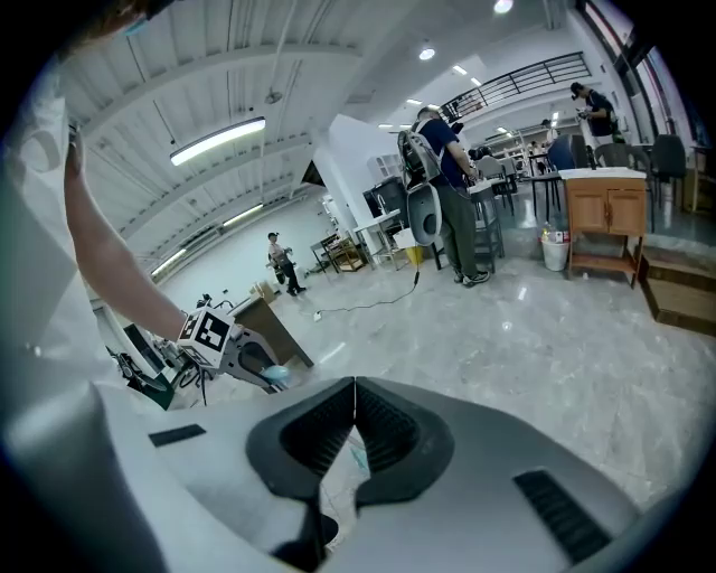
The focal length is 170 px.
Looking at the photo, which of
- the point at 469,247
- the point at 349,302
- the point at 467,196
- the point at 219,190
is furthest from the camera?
the point at 219,190

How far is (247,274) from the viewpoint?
4064 mm

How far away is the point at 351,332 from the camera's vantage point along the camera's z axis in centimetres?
157.6

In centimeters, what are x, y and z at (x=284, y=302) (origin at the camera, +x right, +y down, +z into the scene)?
(-172.9, 18.0, 369.4)

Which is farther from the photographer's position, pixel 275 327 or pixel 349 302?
pixel 349 302

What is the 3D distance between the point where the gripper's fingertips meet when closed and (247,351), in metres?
0.31

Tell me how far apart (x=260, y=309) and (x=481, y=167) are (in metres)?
2.98

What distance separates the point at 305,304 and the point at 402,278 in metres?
1.71

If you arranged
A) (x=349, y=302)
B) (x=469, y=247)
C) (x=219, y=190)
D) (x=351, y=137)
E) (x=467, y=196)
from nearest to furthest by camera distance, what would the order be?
(x=467, y=196), (x=469, y=247), (x=349, y=302), (x=219, y=190), (x=351, y=137)

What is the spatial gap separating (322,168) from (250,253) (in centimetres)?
285.9

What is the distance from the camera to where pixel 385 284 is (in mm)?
2176

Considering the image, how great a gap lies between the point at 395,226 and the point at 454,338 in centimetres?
201.9

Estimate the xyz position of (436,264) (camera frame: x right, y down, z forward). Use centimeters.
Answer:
(89.4, -35.3, 186.2)

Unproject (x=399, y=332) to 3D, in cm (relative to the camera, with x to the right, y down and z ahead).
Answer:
(31.1, 29.8, 128.8)

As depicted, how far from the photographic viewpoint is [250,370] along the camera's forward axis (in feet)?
0.93

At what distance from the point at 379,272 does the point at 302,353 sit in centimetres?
176.1

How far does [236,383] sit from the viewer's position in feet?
5.30

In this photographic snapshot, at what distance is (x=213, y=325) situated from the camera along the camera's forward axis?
0.22 m

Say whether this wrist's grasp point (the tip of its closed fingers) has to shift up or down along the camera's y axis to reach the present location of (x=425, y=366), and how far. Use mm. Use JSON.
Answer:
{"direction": "down", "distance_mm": 374}

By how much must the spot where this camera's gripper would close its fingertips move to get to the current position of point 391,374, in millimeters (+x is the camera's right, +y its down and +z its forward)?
(199, 443, 889)

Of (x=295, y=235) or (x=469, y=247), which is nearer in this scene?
(x=469, y=247)

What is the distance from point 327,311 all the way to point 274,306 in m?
2.35

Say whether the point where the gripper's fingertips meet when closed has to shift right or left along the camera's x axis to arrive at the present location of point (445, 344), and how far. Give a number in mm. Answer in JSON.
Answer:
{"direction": "right", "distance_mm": 554}

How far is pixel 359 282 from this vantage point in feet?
8.75

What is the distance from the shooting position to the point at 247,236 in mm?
3932

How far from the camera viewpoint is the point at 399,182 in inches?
98.90

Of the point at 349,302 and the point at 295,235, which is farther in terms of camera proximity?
the point at 295,235
